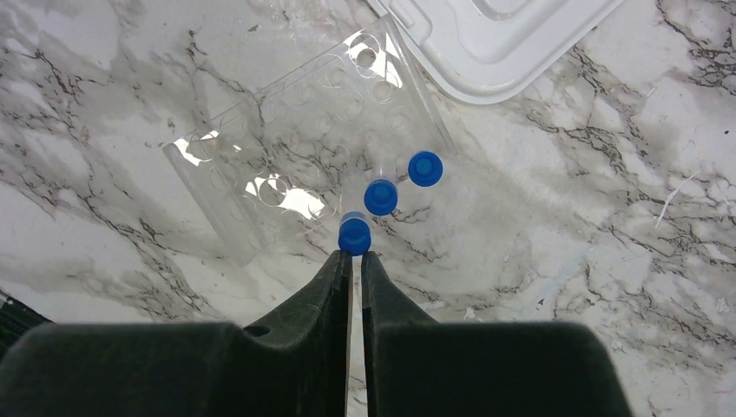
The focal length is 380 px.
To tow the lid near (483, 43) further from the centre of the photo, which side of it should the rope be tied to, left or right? right
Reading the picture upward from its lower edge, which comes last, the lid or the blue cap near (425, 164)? the lid
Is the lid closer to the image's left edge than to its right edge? no
